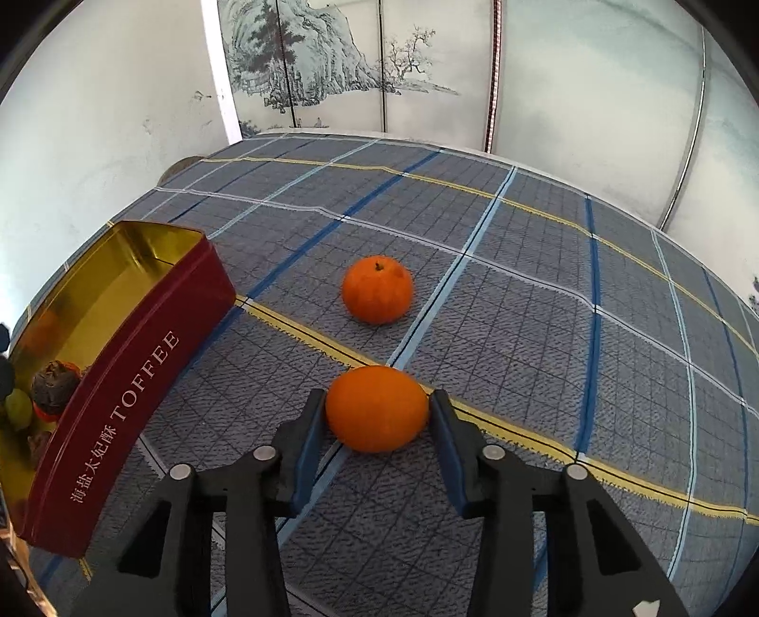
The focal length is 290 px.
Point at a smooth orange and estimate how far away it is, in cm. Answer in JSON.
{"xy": [378, 407], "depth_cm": 9.7}
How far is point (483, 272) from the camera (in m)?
0.180
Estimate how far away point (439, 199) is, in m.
0.245
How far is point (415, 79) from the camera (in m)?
0.652
